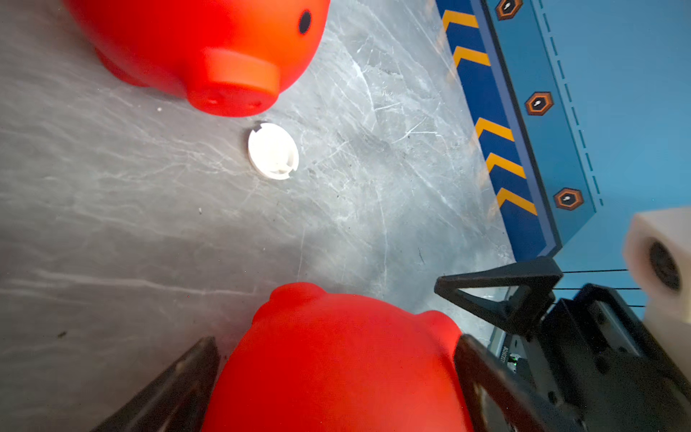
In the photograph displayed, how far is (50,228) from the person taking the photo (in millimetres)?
93

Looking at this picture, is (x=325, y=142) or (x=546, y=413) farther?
(x=325, y=142)

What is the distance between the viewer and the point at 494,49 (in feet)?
1.732

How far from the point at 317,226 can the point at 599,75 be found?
613mm

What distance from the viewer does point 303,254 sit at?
0.168m

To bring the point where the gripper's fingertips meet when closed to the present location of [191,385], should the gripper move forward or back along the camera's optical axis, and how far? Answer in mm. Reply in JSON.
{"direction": "back", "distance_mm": 19}

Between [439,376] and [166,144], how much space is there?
6.10 inches

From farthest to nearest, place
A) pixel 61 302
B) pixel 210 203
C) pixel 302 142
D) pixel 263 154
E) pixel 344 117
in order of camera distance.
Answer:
1. pixel 344 117
2. pixel 302 142
3. pixel 263 154
4. pixel 210 203
5. pixel 61 302

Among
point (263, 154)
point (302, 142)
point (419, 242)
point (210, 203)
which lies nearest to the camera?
point (210, 203)

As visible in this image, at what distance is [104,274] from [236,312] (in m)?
0.059

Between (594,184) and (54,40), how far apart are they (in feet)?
2.428

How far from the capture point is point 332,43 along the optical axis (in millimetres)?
237

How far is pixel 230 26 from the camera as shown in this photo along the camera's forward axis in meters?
0.078

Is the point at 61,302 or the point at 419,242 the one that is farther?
the point at 419,242

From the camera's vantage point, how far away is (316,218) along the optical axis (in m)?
0.182

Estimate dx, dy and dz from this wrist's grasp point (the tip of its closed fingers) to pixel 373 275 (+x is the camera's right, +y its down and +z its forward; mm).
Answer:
(31, 1, 117)

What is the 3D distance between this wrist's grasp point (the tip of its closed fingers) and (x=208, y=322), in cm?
7.0

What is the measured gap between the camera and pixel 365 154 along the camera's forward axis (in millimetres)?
238

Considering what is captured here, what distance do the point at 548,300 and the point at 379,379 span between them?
0.572 feet

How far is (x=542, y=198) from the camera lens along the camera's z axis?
1.770 feet

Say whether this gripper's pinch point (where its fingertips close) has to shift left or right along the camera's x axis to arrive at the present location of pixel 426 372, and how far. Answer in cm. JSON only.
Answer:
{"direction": "right", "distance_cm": 2.9}

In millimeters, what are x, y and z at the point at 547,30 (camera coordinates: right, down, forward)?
(410, -332, 471)

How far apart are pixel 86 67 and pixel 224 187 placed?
75 millimetres

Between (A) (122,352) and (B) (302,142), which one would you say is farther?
(B) (302,142)

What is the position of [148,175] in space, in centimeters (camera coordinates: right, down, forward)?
(-9.2, -1.7, 11.7)

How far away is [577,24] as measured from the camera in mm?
445

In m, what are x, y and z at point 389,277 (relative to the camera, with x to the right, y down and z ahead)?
(0.049, 0.057, 0.228)
